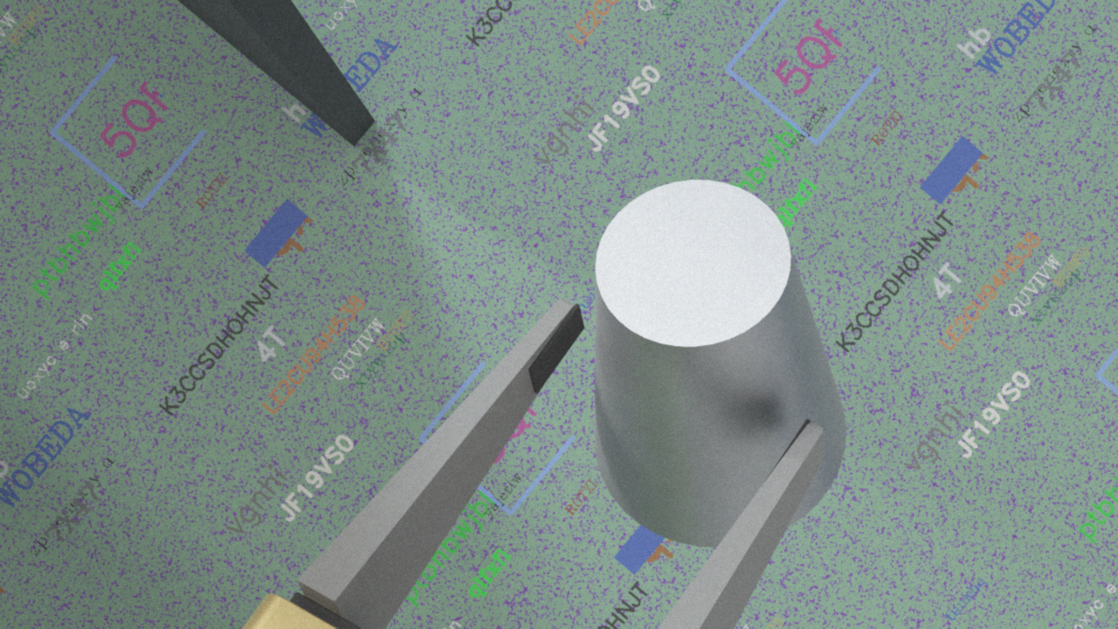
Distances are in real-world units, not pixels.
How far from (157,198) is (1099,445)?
58.0 centimetres

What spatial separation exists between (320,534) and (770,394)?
94.7 cm

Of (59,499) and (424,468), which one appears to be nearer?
(424,468)

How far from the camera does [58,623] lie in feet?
5.540

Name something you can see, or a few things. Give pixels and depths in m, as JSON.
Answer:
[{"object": "cup", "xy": [704, 361], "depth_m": 0.749}]

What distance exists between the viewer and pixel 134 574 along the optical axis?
168.9 cm

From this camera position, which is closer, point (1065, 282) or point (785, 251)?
point (785, 251)

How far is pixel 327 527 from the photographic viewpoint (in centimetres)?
169.0

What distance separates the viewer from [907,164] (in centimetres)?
169.5

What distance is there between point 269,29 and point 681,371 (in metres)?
0.462

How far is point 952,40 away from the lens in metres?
1.697

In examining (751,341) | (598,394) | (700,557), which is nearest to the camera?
(751,341)

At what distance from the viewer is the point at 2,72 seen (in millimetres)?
1697

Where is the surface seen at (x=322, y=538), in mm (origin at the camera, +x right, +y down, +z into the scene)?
(-140, 133, 1690)

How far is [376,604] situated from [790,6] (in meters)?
0.978

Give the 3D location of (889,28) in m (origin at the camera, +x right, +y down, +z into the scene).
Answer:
(0.197, -0.171, 1.697)

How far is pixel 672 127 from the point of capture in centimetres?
169.6

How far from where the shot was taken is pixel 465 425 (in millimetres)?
780
